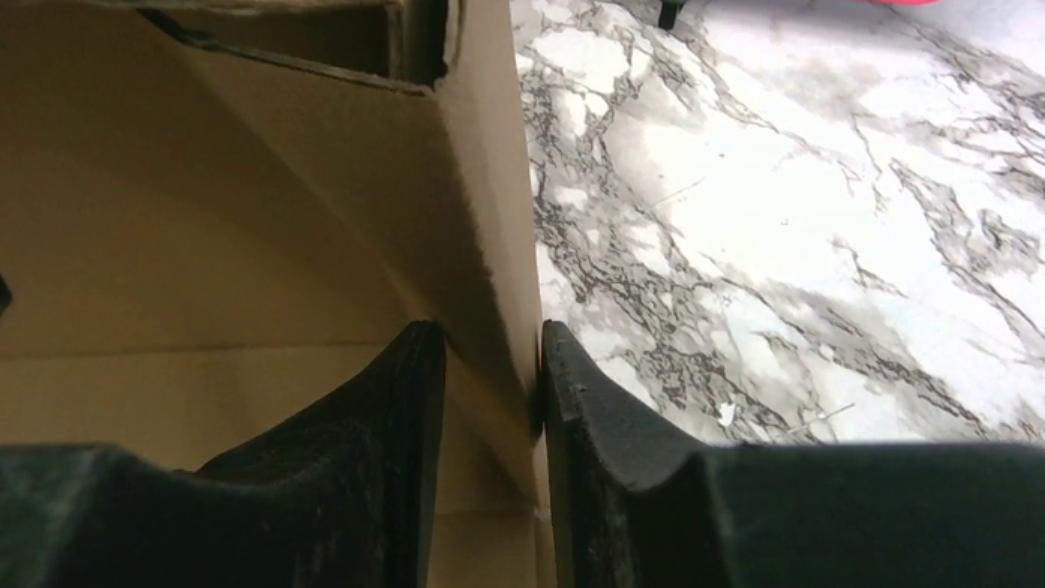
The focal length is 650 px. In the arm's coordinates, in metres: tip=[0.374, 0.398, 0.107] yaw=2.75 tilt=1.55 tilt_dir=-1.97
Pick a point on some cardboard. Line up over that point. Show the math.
Cardboard: at (167, 225)
Where the gripper would land: (502, 456)
Gap right in the picture ≈ -0.071 m
Gap up in the picture ≈ 0.016 m
Picture right, in the arm's axes = (cos(yaw), sin(yaw)) = (cos(2.75), sin(2.75)) = (-0.924, 0.382)
Picture up, in the arm's axes = (-sin(yaw), cos(yaw)) = (-0.382, -0.924)
Move = gap right * picture right + gap up * picture up = -0.071 * (-0.924, 0.382) + 0.016 * (-0.382, -0.924) = (0.059, -0.042) m
New position = tip + move = (0.374, 0.398) + (0.059, -0.042) = (0.433, 0.356) m
Length of the move = sqrt(0.059^2 + (-0.042)^2) = 0.072 m
Lined up before the move (within 0.02 m)? 0.072 >= 0.02, so no
